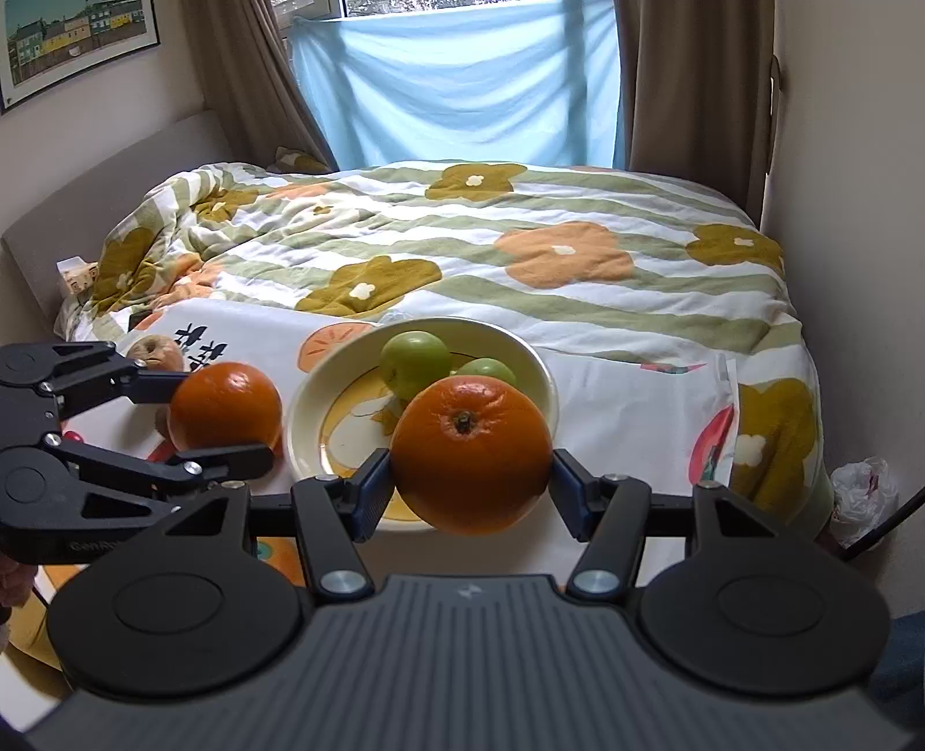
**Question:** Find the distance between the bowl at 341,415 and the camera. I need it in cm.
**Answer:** About 34.3 centimetres

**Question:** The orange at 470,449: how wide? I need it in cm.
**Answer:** About 4.9 centimetres

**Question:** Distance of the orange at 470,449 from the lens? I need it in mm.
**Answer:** About 119 millimetres

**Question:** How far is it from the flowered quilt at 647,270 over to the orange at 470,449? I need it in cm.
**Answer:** About 78.6 centimetres

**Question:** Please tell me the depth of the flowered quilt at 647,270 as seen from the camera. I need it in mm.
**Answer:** About 792 millimetres

